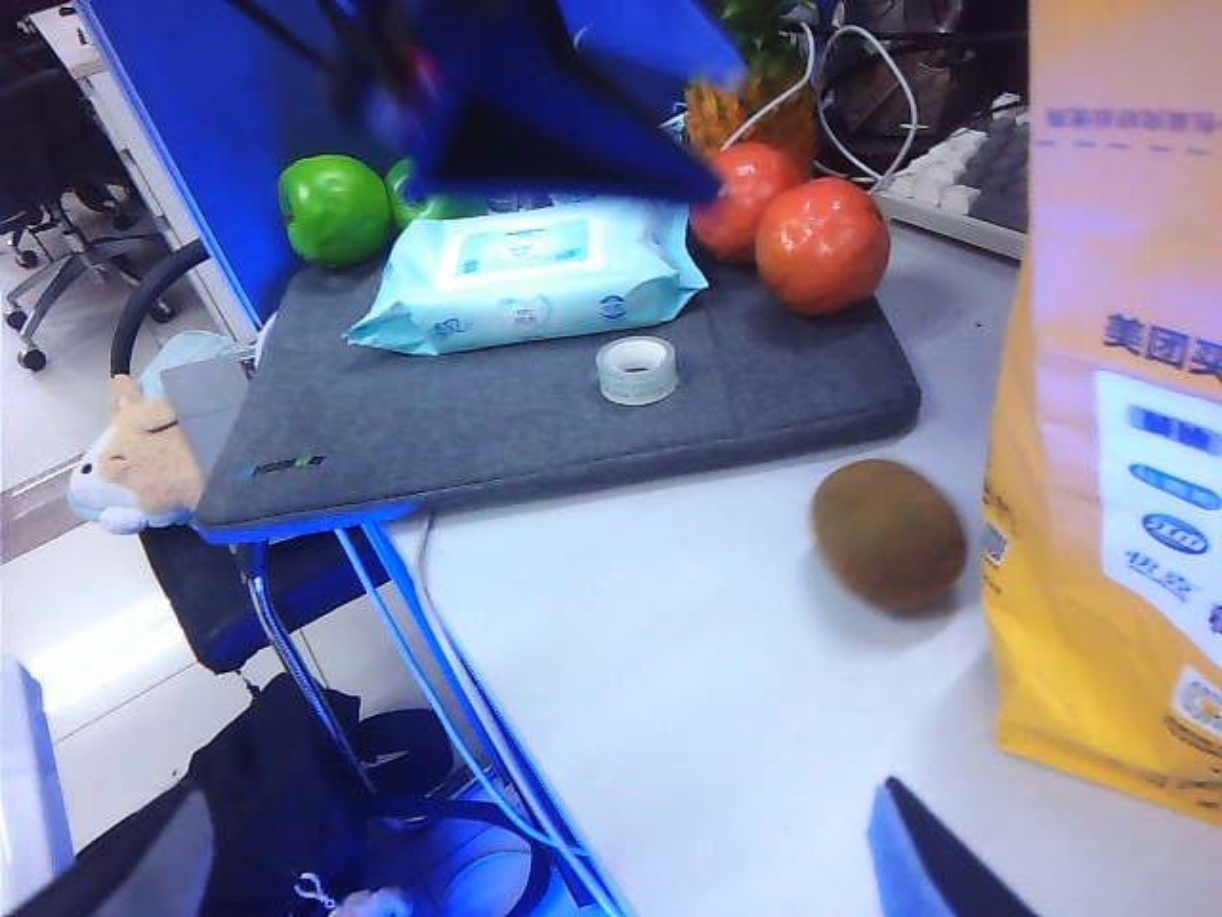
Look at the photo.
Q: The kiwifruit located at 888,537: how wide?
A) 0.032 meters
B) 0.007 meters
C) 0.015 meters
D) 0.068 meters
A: D
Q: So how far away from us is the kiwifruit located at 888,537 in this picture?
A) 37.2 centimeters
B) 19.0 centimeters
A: A
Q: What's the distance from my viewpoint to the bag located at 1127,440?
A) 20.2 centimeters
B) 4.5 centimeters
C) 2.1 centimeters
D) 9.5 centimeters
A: A
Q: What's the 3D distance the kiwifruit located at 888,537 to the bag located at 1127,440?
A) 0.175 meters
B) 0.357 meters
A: A
